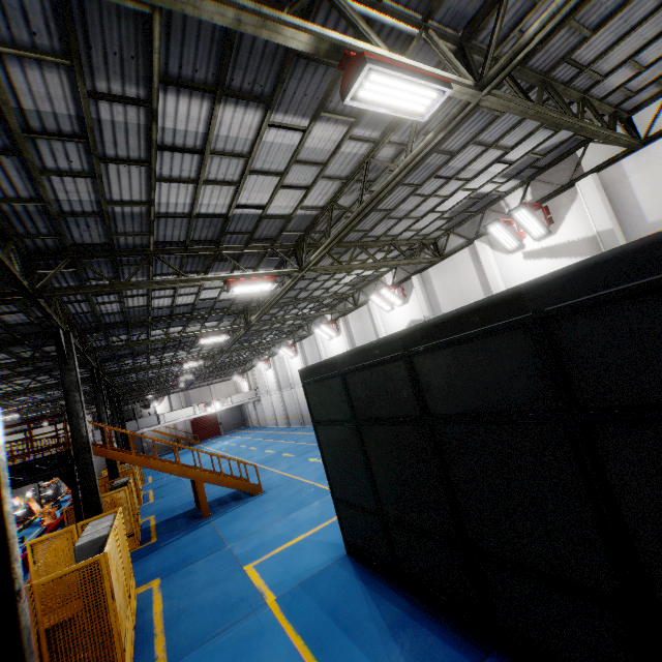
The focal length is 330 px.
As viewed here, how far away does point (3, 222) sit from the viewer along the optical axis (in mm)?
6840

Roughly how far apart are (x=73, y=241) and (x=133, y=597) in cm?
913

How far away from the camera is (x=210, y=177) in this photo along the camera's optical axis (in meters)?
7.48

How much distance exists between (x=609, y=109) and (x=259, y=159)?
953 centimetres

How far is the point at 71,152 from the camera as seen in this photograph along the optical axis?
19.2ft

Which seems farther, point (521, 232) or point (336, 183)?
point (521, 232)

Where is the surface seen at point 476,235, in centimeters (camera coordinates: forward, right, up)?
(1428, 627, 413)

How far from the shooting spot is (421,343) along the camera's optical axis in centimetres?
474

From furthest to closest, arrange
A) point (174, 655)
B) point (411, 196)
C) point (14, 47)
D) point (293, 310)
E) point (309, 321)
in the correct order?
point (309, 321)
point (293, 310)
point (411, 196)
point (174, 655)
point (14, 47)

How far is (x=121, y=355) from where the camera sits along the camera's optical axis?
70.3 feet

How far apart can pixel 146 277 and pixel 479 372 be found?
11.4m

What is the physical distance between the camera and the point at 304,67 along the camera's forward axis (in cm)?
552

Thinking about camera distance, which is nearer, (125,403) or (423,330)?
(423,330)

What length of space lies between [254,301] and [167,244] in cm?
839

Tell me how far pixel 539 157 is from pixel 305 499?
14.4 meters

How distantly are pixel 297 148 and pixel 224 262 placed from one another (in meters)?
5.97

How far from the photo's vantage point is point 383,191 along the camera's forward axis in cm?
788

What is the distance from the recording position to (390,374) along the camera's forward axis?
5523mm

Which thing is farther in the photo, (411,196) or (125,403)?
(125,403)

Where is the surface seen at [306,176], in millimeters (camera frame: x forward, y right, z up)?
(8430, -619, 3938)

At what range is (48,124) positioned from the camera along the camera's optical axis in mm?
5254

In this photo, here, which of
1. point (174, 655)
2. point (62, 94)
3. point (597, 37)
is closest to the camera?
point (62, 94)

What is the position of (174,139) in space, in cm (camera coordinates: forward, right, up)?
(619, -293, 359)
